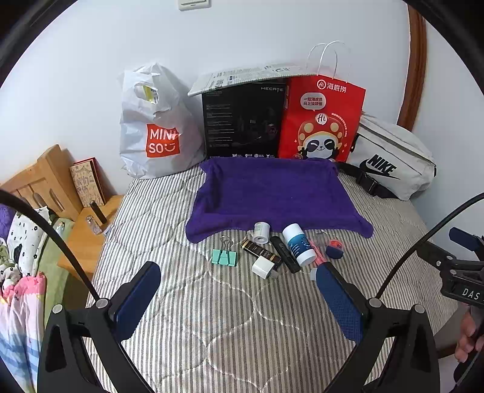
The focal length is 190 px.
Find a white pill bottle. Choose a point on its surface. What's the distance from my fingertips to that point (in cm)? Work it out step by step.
Where the fingertips would meet: at (238, 258), depth ~ 13.1 cm
White pill bottle: at (296, 240), depth ~ 31.5 cm
Ahead = object depth - fingertip depth = 31.5 - 13.1 = 18.4 cm
Right of the fingertips ~ 10.2 cm
Down from the fingertips ~ 2.0 cm
Total distance = sqrt(ahead**2 + right**2 + down**2) = sqrt(18.4**2 + 10.2**2 + 2.0**2) = 21.1 cm
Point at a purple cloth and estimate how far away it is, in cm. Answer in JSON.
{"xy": [242, 191], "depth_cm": 44.1}
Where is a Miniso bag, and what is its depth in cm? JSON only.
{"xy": [162, 139], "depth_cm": 39.0}
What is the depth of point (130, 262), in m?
0.312
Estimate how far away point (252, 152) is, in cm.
51.8
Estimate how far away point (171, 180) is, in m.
0.480
